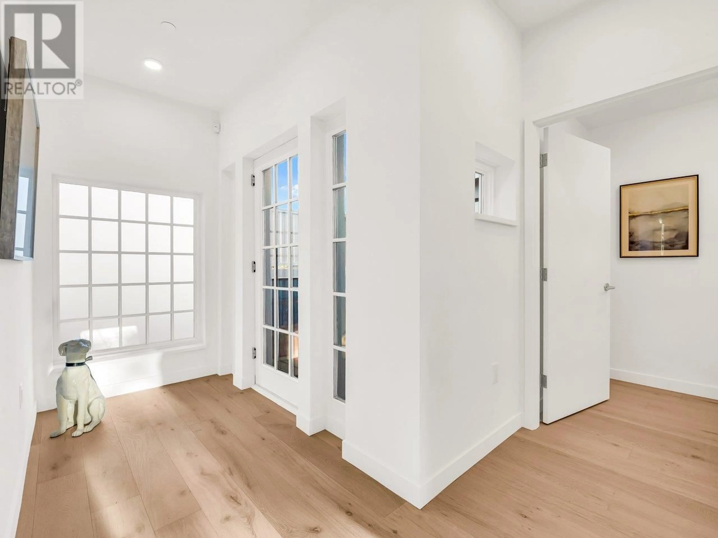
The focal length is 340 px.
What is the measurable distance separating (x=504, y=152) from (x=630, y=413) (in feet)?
7.10

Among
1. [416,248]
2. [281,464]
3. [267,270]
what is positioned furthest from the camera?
[267,270]

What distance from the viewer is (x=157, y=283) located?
3.16 meters

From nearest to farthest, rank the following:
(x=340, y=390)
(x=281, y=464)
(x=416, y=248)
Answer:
(x=416, y=248)
(x=281, y=464)
(x=340, y=390)

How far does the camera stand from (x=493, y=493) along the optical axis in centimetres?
164

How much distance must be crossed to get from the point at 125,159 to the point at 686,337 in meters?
5.15

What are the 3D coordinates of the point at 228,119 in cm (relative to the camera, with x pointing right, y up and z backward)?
(-125, 143, -325)

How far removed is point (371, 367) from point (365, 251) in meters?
0.62

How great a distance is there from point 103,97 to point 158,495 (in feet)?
9.79

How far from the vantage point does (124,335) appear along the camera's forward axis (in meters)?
2.98

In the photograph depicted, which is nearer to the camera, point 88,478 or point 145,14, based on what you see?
point 88,478

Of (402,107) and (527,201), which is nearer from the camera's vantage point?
(402,107)

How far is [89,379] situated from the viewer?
231 cm

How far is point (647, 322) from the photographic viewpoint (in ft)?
10.6

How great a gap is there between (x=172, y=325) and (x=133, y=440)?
127cm

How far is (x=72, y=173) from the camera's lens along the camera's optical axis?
8.81 feet

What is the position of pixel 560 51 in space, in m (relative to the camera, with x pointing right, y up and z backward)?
(1.26, 1.36, -2.13)

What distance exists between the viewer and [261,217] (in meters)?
3.03

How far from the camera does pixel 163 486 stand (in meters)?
1.70

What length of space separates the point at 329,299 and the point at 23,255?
1557 millimetres

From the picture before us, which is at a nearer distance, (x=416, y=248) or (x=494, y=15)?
(x=416, y=248)

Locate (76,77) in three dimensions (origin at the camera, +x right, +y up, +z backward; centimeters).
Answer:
(-222, 151, -267)

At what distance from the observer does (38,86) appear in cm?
252
